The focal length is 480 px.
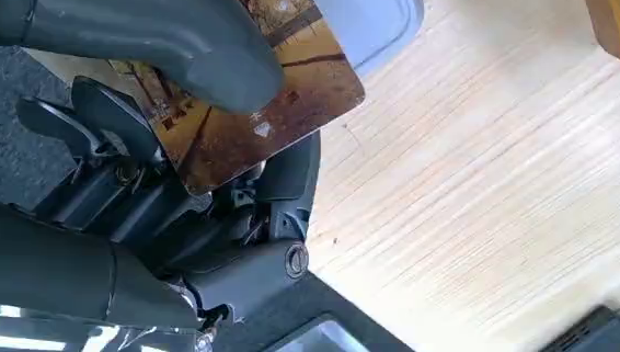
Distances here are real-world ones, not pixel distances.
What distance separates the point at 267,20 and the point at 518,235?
218 mm

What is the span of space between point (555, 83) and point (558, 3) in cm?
3.9

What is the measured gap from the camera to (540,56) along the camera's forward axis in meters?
0.204

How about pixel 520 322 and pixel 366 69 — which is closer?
pixel 366 69

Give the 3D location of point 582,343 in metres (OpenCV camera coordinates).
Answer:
(0.188, 0.116, 0.351)

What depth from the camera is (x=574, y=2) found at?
0.192m

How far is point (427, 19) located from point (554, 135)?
0.333ft

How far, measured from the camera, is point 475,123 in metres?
0.216

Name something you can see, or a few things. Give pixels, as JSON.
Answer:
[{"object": "card", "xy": [285, 97]}]

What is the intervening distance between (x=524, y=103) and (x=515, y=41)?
0.111 feet

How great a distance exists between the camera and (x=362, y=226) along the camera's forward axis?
23.7 centimetres

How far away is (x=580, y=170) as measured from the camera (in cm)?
25.8

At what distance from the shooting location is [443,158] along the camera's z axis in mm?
224

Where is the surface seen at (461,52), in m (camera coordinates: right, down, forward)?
(0.059, -0.049, 0.191)

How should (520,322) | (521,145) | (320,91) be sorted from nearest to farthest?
(320,91) < (521,145) < (520,322)

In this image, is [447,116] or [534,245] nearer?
[447,116]

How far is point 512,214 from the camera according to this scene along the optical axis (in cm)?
26.5

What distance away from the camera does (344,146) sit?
7.98 inches
